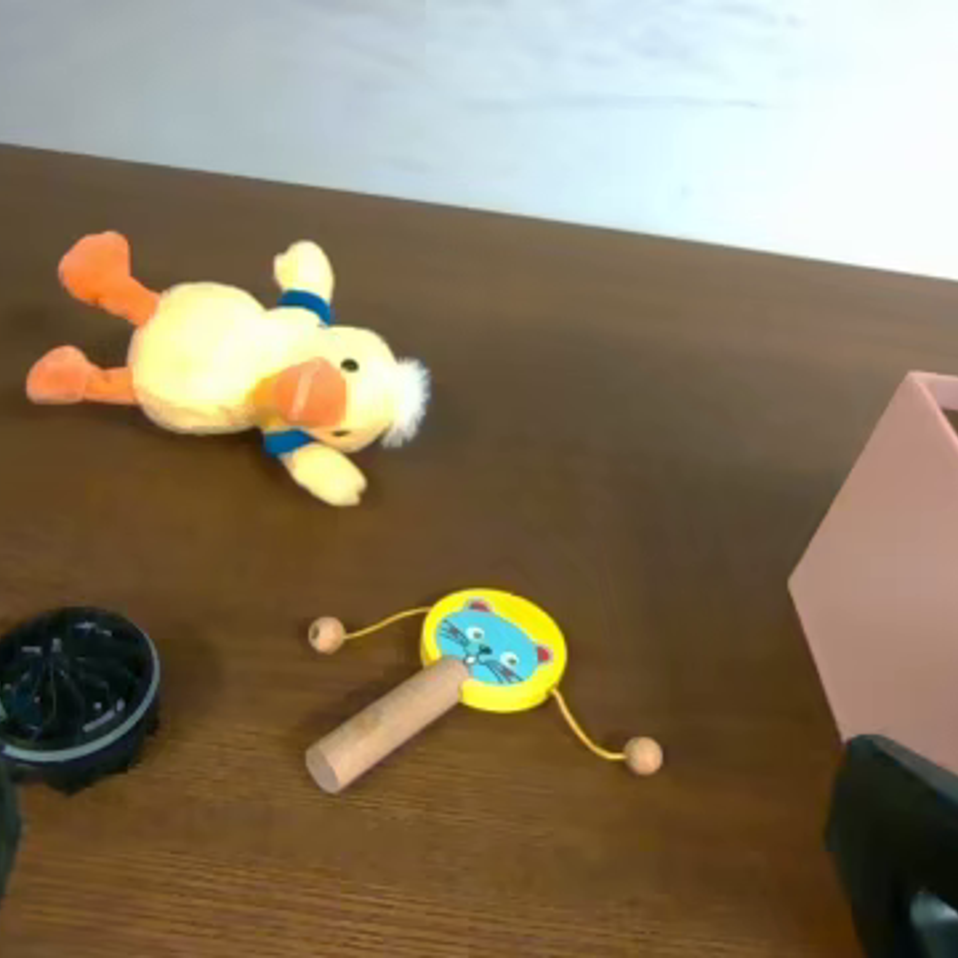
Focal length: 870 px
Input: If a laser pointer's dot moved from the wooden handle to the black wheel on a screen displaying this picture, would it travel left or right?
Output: left
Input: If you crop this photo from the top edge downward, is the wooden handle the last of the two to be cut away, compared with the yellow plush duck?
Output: yes
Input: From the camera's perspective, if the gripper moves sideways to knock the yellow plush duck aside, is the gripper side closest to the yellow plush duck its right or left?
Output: left
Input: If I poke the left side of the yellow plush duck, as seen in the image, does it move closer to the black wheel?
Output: no
